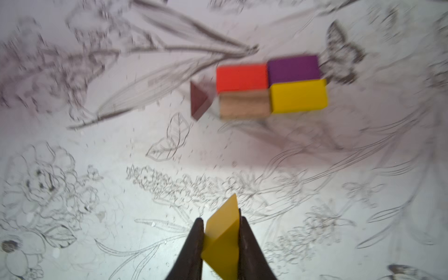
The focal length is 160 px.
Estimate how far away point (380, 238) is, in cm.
17.7
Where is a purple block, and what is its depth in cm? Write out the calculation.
Position in the image: (293, 68)
Edge pixels: (268, 73), (318, 65)
Size in pixels = √((318 − 268)² + (73 − 65)²) = 51 px
Real size ≈ 5.9 cm
Depth = focal length × real size / size in pixels = 160 × 5.9 / 51 = 18.5 cm
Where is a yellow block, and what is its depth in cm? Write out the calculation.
Position in the image: (302, 95)
Edge pixels: (271, 99), (326, 93)
Size in pixels = √((326 − 271)² + (99 − 93)²) = 55 px
Real size ≈ 6.2 cm
Depth = focal length × real size / size in pixels = 160 × 6.2 / 55 = 18.0 cm
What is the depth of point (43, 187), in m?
0.209
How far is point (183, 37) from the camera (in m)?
0.216
